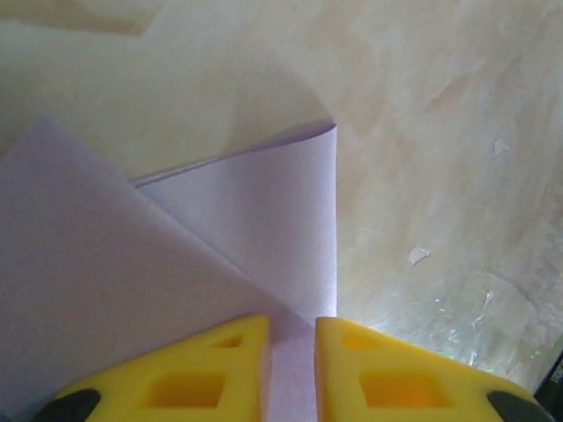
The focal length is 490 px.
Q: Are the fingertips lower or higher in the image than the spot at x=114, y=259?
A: lower
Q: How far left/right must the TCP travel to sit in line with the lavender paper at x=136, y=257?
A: left 0.022 m
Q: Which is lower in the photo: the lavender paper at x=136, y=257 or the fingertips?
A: the fingertips
